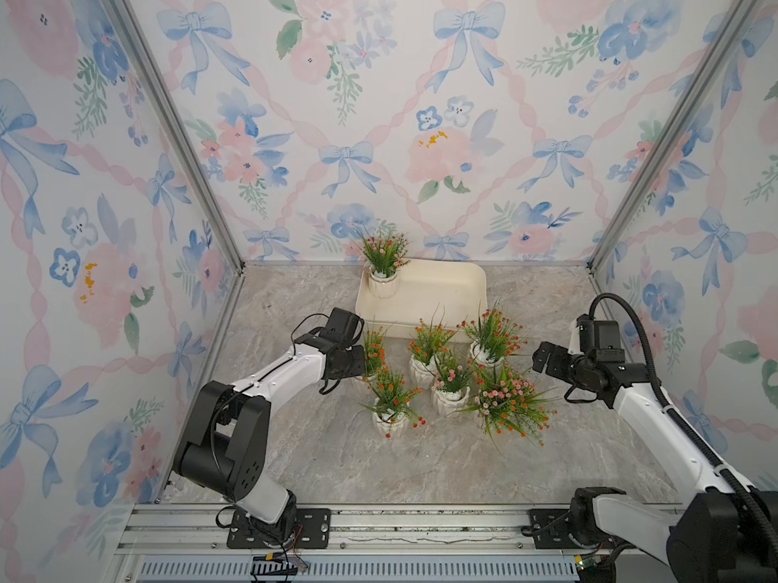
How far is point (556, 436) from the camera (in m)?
0.89
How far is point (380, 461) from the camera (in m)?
0.85
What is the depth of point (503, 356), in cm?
91.8
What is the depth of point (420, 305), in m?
1.13
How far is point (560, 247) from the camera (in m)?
1.23
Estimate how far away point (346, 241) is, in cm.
120.0
